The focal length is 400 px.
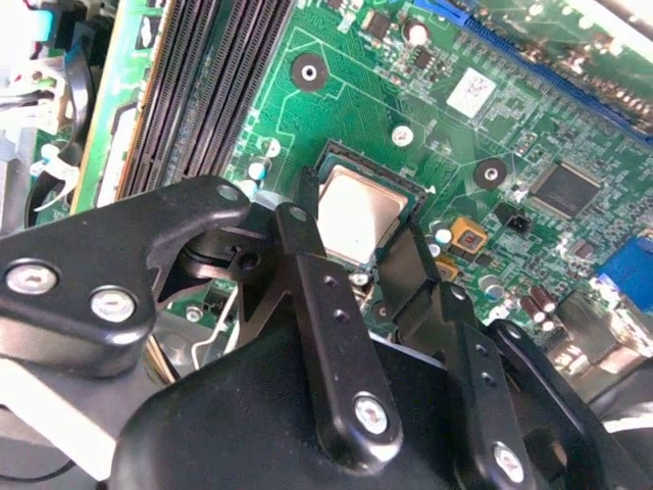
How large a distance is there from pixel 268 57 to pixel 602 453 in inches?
5.43

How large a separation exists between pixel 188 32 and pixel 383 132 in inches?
2.79

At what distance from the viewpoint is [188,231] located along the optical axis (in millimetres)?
88

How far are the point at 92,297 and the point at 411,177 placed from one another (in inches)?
4.63

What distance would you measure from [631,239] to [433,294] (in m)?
0.100

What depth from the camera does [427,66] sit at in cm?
13.2

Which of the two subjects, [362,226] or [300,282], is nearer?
[300,282]

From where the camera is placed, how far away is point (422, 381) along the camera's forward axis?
8.6 cm

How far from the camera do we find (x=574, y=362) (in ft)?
0.607

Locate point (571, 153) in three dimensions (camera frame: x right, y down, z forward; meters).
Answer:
(0.089, -0.032, 0.145)

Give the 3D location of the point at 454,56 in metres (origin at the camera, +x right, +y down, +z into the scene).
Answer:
(0.042, -0.060, 0.130)

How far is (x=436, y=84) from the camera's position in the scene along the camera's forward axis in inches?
5.31

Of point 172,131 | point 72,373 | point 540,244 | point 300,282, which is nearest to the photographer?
point 72,373

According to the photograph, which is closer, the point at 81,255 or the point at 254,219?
the point at 81,255

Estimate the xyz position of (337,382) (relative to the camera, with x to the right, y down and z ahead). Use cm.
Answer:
(0.2, 2.3, 6.5)

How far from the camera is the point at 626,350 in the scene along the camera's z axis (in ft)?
0.483

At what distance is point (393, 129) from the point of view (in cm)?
14.2

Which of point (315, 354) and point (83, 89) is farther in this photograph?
point (83, 89)

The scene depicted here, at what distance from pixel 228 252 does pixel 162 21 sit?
0.072m

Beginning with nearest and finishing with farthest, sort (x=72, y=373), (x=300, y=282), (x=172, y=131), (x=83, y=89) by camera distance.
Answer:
(x=72, y=373) → (x=300, y=282) → (x=83, y=89) → (x=172, y=131)

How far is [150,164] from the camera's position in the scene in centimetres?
14.7

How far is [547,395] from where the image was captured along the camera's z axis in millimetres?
103

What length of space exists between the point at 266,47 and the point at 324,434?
0.112m
